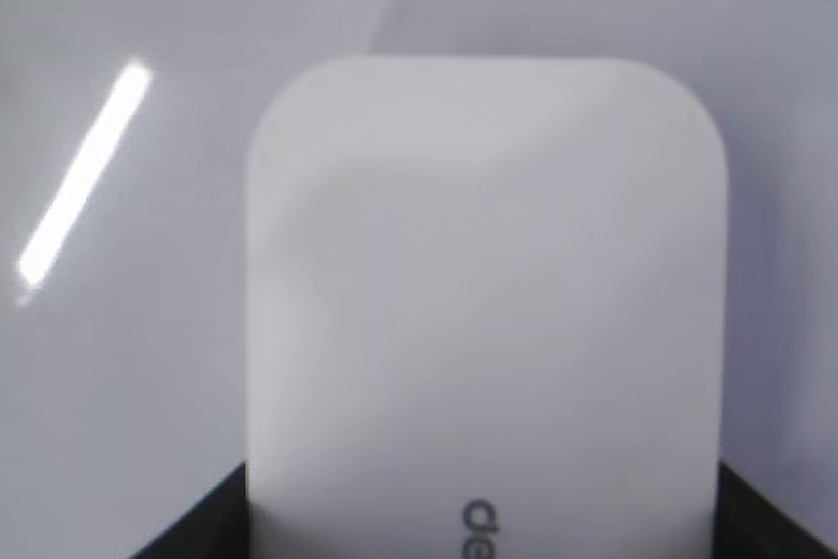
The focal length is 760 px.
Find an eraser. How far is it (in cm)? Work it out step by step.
Pixel: (480, 309)
Edge pixels: (247, 399), (719, 399)
Size in pixels = 719 − 247 = 472 px
Physical size ≈ 5.9 cm
Distance = focal length × physical size / size in pixels = 760 × 5.9 / 472 = 9.5 cm
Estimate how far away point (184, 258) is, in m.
0.144
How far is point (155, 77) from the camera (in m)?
0.138
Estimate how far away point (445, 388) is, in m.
0.094
